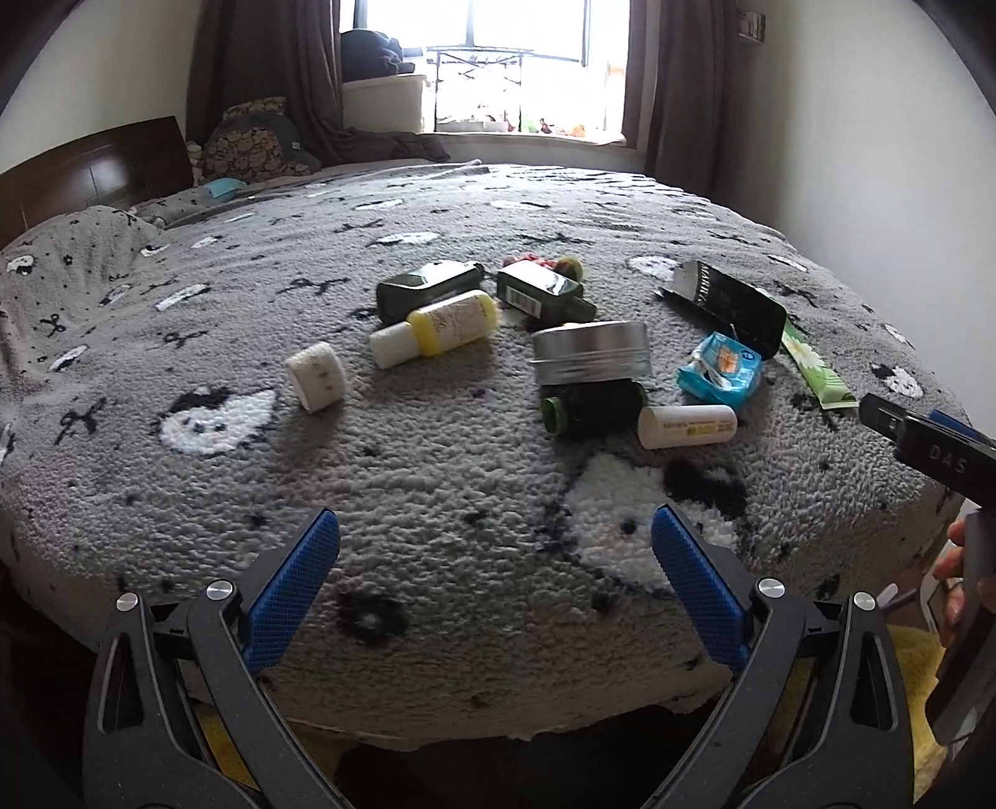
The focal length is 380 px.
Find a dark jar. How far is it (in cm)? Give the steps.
Location: (591, 408)
Edge pixels: (590, 383), (596, 437)
Apparent size = √((596 - 590)² + (437 - 383)²) = 54 px
Physical size ≈ 2.7 cm
Depth = focal length × physical size / apparent size = 380 × 2.7 / 54 = 19.0 cm
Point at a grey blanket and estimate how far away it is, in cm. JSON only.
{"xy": [436, 498], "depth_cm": 15.9}
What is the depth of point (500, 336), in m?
0.263
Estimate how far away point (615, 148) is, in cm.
144.9
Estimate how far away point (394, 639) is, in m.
0.125
